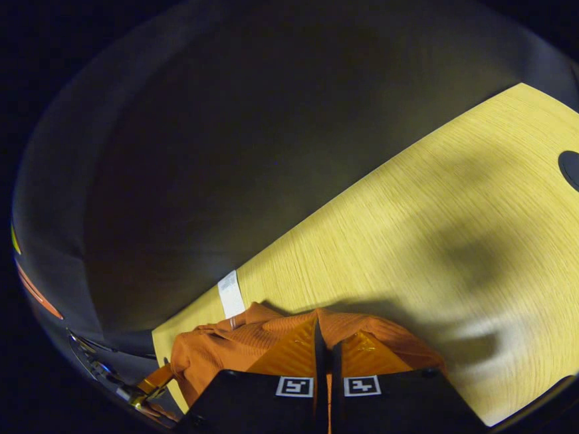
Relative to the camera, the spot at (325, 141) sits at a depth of 162 mm.
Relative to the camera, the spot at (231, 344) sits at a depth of 200 mm.
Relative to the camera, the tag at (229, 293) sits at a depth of 283 mm.
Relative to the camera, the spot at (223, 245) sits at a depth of 235 mm.
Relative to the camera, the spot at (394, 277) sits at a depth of 154 mm.
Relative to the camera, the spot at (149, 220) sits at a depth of 159 mm.
